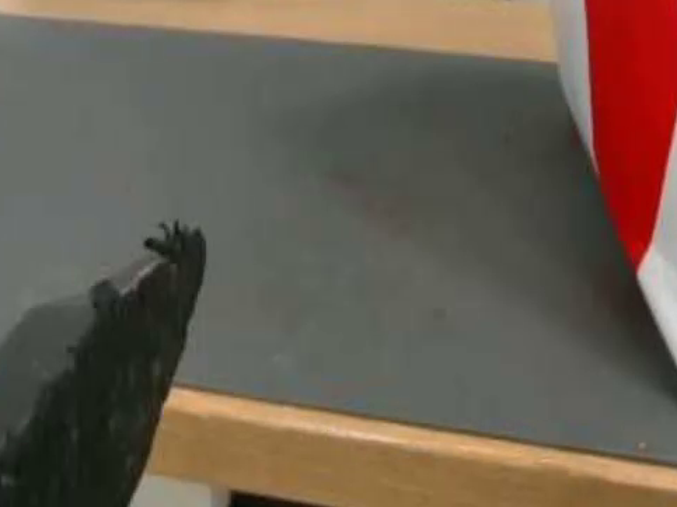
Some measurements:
> I want to know how far point column 110, row 150 is from the camera.
419 mm from the camera.
> Find the real distance, not the image one, between point column 526, row 184 and point column 110, row 150.
About 243 mm.
> What's the camera depth reading for point column 412, row 490?
Somewhere near 242 mm.
> What is the depth separation between point column 337, row 440 and point column 250, row 193, the farther of the two?
About 128 mm further away.
> Which has the lower depth value, point column 526, row 184 or point column 552, row 327?
Going with point column 552, row 327.
> Estimate the distance between the camera and point column 414, row 289.
Maybe 299 mm.
